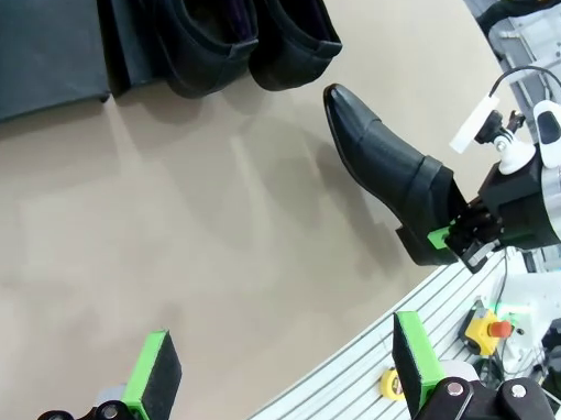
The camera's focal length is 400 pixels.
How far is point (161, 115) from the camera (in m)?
0.425
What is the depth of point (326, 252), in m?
0.497
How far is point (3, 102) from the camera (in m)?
0.285
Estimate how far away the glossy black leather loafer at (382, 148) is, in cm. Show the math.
True span ≈ 21.1 cm
Edges: (336, 85), (440, 227)
Span in pixels = √((440 - 336)² + (227 - 85)²) = 176 px
Depth = focal length · true span / span in pixels = 400 · 21.1 / 176 = 48.0 cm
